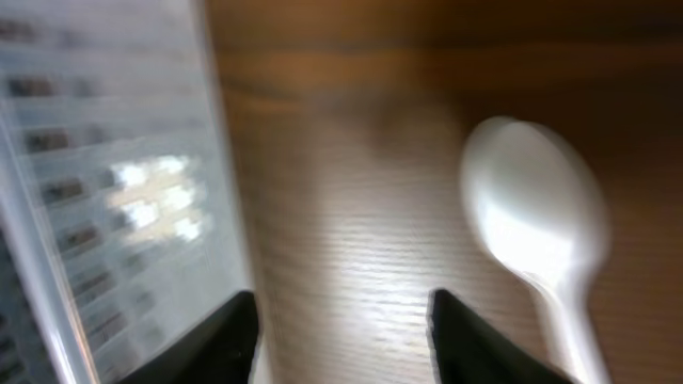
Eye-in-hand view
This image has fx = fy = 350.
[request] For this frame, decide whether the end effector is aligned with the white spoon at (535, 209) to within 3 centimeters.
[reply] no
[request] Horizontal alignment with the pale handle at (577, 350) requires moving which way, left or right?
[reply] right
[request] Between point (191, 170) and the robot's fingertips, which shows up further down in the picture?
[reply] the robot's fingertips
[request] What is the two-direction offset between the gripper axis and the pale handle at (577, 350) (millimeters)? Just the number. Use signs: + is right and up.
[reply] [98, -47]
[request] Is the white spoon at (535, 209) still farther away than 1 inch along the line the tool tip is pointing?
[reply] yes
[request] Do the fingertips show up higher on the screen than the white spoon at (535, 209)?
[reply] no
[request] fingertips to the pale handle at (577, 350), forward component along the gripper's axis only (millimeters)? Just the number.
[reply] 30
